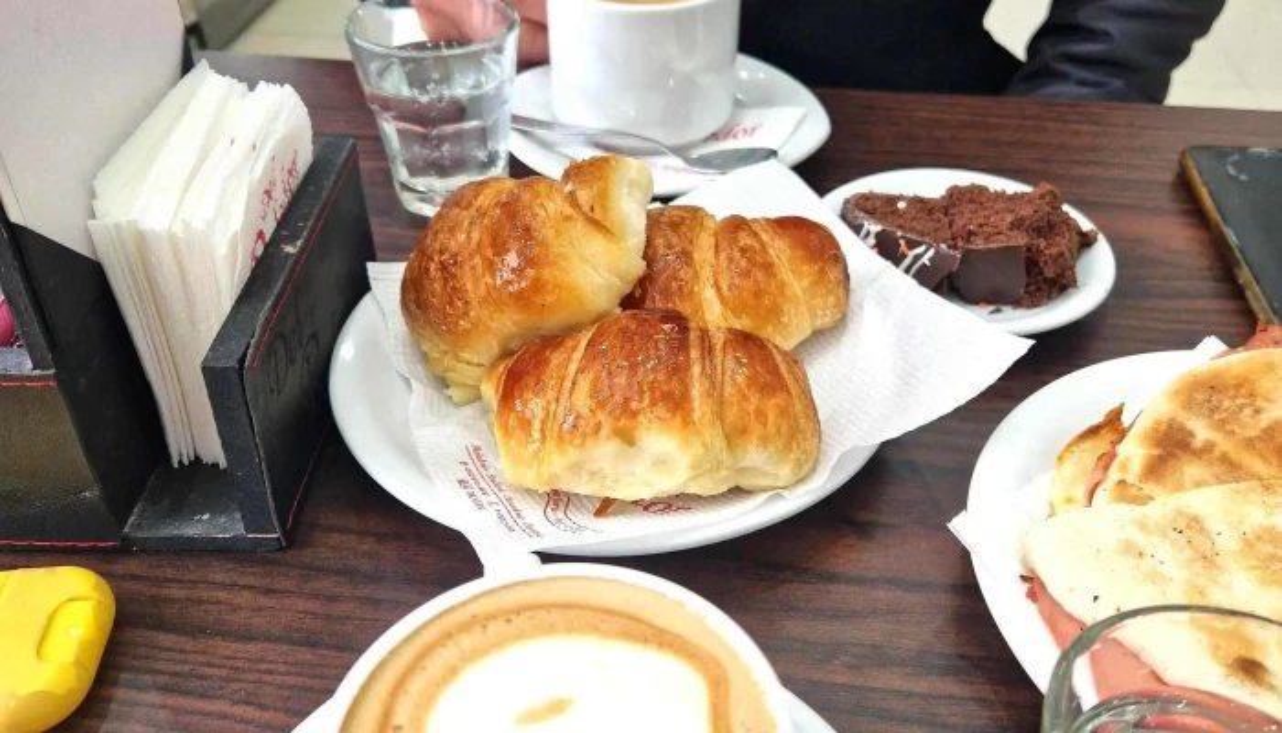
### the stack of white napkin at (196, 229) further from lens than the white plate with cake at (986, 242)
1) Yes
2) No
2

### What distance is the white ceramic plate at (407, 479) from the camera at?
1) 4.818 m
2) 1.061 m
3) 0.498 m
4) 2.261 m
3

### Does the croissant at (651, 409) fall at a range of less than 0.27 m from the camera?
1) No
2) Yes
1

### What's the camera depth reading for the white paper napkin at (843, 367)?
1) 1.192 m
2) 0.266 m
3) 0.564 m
3

